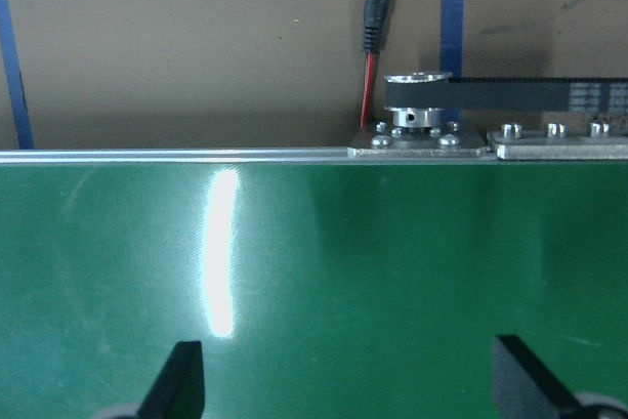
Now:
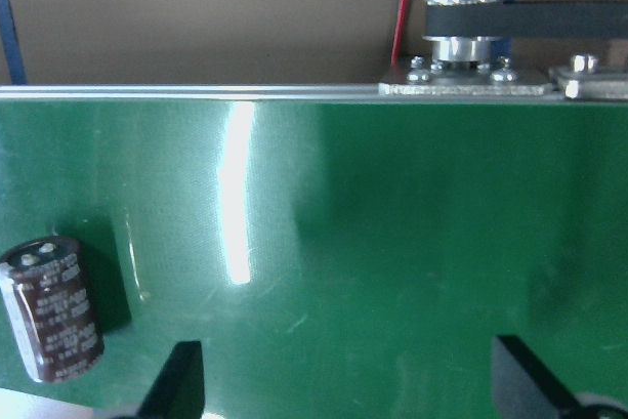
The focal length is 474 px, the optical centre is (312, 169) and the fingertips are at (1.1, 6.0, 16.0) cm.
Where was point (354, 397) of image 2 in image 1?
out of view
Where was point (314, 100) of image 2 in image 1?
[291, 162]
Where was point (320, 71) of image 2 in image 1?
[297, 132]
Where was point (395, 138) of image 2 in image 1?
[362, 193]
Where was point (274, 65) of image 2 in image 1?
[254, 127]
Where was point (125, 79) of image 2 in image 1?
[122, 143]
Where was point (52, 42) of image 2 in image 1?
[59, 109]
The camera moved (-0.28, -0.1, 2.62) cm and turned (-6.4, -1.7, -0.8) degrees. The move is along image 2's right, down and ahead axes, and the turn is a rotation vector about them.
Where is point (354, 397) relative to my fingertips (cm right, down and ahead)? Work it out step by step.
Same point in image 1: out of view, so can't triangulate
Depth ≈ 18.4 cm
Right of the camera = (x - centre x) * depth / focal length = (354 - 312) * 18.4 / 474 = 1.6 cm
Down from the camera = (y - centre y) * depth / focal length = (397 - 169) * 18.4 / 474 = 8.9 cm
Offset = (right, down, depth) - fingertips = (1.6, 8.9, 18.4) - (1.1, 6.0, 16.0) = (0.5, 2.9, 2.4) cm
Between the fingers? no
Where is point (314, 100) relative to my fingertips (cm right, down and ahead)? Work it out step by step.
Same point in image 1: (291, 162)
Lens distortion: small
Corrected for the turn = (291, 162) rotated by (6.4, 1.7, 0.8) degrees = (305, 109)
Shift in x = 305 - 314 = -9 px, too small to triangulate
Depth ≈ 14.8 cm
Right of the camera = (x - centre x) * depth / focal length = (314 - 312) * 14.8 / 474 = 0.1 cm
Down from the camera = (y - centre y) * depth / focal length = (100 - 169) * 14.8 / 474 = -2.2 cm
Offset = (right, down, depth) - fingertips = (0.1, -2.2, 14.8) - (1.1, 6.0, 16.0) = (-1.0, -8.2, -1.2) cm
Between the fingers? no
